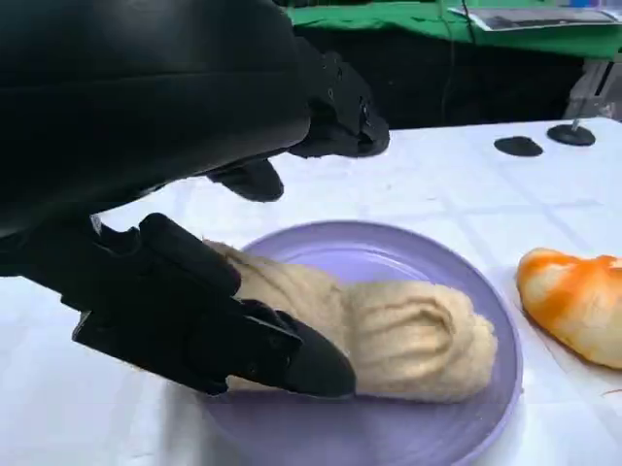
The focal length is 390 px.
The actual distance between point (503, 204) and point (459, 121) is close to 0.481 metres.
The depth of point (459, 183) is 0.413 metres.
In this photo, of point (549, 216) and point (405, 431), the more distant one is point (549, 216).
